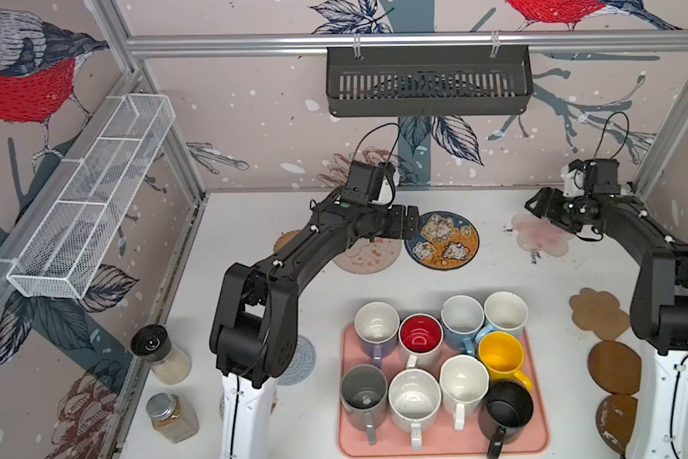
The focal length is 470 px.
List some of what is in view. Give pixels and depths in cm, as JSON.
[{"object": "pink serving tray", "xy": [484, 400], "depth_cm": 78.0}, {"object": "grey mug", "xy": [363, 388], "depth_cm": 86.2}, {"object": "silver lid spice jar", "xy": [169, 417], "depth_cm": 76.4}, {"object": "lavender mug", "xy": [377, 324], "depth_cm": 94.7}, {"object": "white wire basket", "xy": [92, 187], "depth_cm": 81.0}, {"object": "yellow mug", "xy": [501, 354], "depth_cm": 90.3}]
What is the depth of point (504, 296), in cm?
90.4
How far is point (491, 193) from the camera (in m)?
1.229
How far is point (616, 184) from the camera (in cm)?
86.4
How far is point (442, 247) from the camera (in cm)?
111.0
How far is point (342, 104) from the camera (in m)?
0.941
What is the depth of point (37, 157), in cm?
74.6
